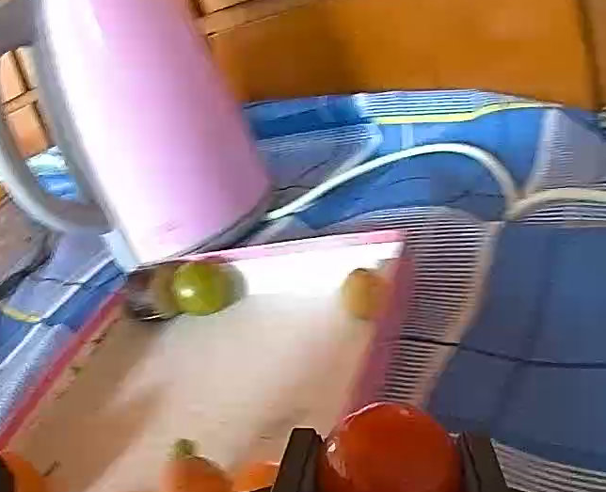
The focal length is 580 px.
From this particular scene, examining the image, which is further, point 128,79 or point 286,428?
point 128,79

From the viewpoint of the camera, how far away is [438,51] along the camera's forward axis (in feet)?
1.543

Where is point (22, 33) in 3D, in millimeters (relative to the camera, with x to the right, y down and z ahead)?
(-196, -146, 346)

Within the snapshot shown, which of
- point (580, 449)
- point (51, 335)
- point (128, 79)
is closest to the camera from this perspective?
point (580, 449)

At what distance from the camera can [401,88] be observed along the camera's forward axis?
507 mm

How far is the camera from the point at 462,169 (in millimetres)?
421

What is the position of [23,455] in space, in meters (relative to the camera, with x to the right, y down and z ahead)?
(-0.153, 0.107, 0.269)

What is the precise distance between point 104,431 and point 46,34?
0.261 metres

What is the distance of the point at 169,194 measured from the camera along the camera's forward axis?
404mm

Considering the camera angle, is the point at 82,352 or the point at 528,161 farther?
the point at 528,161

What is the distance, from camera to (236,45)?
577 millimetres

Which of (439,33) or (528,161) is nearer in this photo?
(528,161)

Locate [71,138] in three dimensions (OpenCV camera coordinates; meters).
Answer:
(-0.165, -0.077, 0.383)

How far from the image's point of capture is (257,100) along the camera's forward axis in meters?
0.601

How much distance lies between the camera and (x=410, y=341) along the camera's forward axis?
27.3 cm

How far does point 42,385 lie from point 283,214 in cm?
22.1

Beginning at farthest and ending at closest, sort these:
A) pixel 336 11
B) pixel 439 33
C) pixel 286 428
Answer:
pixel 336 11
pixel 439 33
pixel 286 428

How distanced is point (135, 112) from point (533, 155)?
0.285 m

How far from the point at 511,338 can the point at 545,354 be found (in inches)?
0.79

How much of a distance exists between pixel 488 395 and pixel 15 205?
523 millimetres

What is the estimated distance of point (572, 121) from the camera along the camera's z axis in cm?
40.5

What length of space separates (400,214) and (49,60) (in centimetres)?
26.3

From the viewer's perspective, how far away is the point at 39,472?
265mm
